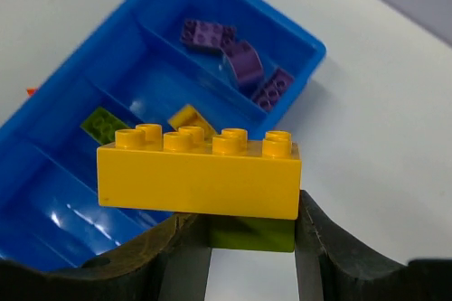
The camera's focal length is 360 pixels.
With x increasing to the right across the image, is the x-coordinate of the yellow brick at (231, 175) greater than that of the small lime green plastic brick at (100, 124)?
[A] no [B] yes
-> B
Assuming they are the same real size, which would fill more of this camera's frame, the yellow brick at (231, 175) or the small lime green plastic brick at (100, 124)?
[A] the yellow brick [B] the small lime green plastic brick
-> A
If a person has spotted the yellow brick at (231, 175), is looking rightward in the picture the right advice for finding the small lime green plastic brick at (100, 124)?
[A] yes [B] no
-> B
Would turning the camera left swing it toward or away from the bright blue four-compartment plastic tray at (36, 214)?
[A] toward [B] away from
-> A
